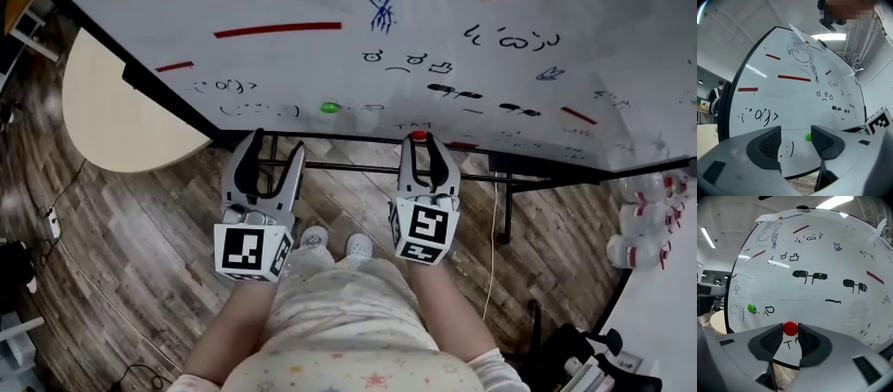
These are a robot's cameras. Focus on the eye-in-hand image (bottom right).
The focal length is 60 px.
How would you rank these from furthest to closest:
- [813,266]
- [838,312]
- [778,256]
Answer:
[778,256] → [813,266] → [838,312]

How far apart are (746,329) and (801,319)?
0.213 m

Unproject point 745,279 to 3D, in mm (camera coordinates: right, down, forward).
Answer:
(-194, -56, 178)

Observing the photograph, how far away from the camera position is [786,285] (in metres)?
0.137

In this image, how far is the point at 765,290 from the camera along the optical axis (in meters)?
0.149

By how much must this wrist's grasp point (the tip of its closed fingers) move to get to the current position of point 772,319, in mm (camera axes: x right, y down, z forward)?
(-44, 12, 30)

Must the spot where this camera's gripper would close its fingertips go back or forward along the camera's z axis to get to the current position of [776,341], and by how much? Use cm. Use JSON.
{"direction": "back", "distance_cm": 3.1}

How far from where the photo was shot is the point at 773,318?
135 millimetres

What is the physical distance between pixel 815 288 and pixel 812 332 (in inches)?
3.35

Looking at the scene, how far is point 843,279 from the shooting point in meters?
0.111

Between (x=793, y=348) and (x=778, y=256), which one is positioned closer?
(x=793, y=348)

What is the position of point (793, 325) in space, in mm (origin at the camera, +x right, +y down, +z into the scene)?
(-3, 60, 102)

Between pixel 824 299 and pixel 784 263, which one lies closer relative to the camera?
pixel 824 299

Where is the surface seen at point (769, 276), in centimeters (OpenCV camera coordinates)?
(-7.3, -5.0, 15.2)

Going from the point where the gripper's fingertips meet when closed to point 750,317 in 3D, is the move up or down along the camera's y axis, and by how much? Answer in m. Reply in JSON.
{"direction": "down", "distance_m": 0.024}

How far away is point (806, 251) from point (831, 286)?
11.4 cm

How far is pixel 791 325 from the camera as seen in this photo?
102 mm

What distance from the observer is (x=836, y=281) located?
0.114 metres

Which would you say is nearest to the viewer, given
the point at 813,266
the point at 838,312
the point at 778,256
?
the point at 838,312

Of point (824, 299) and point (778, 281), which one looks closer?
point (824, 299)

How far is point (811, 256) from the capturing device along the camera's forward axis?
0.431ft

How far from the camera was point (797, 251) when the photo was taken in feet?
0.466

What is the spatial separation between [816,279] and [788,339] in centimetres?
15.6

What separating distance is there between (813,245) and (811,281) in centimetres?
11.0

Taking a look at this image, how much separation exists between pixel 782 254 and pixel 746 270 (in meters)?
0.164

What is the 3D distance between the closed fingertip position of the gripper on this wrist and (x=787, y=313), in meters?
0.025

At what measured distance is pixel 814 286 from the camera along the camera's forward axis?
0.404 ft
